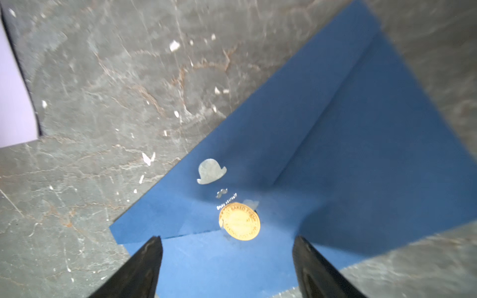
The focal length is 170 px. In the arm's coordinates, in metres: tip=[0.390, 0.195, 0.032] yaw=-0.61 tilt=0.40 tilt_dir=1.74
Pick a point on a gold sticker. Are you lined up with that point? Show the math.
Gold sticker: at (239, 221)
Where the gripper would land: (238, 225)
Offset right in the image ~ 0.000 m
Offset up in the image ~ 0.003 m
Image right, in the arm's axes = (cos(yaw), sin(yaw)) = (cos(-0.61), sin(-0.61)) = (0.820, -0.573)
Image up, in the arm's axes = (-sin(yaw), cos(yaw)) = (0.573, 0.820)
Move = offset right * image right + offset up * image up = 0.000 * (0.820, -0.573) + 0.003 * (0.573, 0.820) = (0.002, 0.002) m
New position = tip + move = (0.390, 0.195) + (0.002, 0.002) = (0.392, 0.197) m
Length of the move = sqrt(0.002**2 + 0.002**2) = 0.003 m
Lined up (within 0.02 m)? 0.003 < 0.02, so yes
